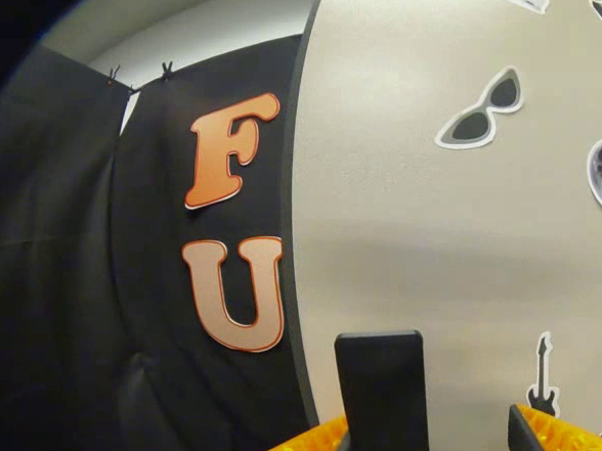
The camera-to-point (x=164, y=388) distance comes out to 77cm.
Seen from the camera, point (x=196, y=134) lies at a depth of 89cm.
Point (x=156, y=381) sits 78cm from the camera.
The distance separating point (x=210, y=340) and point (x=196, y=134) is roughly 61cm.
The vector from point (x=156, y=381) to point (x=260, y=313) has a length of 44cm.
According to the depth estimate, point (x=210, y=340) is 74cm from the camera.
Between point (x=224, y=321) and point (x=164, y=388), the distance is 33cm.
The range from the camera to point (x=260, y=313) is 69cm.
